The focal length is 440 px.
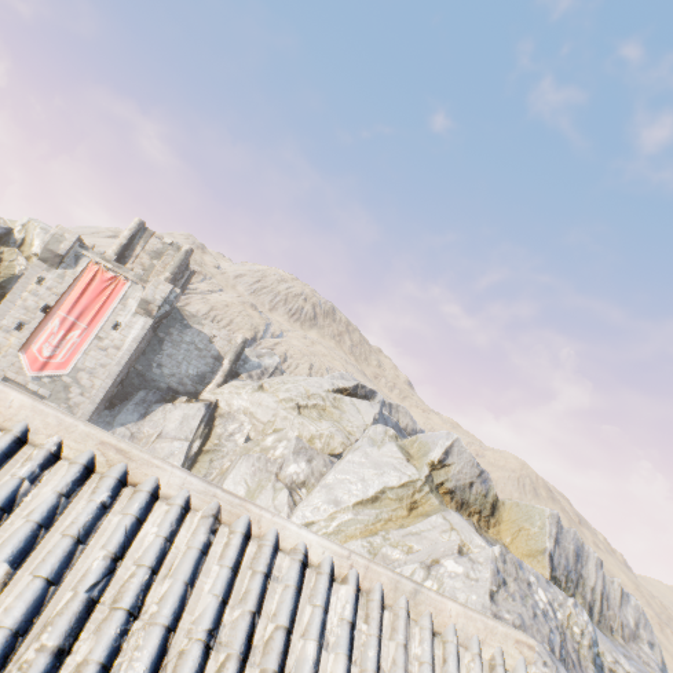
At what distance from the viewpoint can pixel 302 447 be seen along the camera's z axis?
1090 inches

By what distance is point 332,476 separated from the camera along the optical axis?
24.3 metres

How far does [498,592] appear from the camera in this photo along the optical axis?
1456 cm

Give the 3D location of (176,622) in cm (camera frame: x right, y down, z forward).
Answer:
(-76, 137, 215)

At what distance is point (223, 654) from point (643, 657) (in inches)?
1279

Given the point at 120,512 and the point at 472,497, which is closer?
the point at 120,512

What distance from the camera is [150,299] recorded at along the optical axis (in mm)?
32460

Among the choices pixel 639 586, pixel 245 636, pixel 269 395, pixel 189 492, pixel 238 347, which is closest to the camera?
pixel 245 636

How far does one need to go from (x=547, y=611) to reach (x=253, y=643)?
18007 millimetres

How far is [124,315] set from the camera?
106ft

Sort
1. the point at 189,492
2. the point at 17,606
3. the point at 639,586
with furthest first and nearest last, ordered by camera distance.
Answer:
the point at 639,586 → the point at 189,492 → the point at 17,606

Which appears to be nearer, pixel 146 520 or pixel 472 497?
pixel 146 520

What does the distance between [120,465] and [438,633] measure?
2.20 metres

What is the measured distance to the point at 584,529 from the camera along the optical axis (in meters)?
70.2

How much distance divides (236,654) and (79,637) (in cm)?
70

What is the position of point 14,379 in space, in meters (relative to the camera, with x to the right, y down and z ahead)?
(-21.48, 2.84, 29.58)

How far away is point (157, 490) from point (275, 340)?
242ft

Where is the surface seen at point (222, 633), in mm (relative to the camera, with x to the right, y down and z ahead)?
(-563, 1465, 2224)

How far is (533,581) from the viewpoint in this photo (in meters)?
16.9

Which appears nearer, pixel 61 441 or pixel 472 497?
pixel 61 441

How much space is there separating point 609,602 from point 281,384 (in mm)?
24823

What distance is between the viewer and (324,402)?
112 ft

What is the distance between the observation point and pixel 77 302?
3132 cm
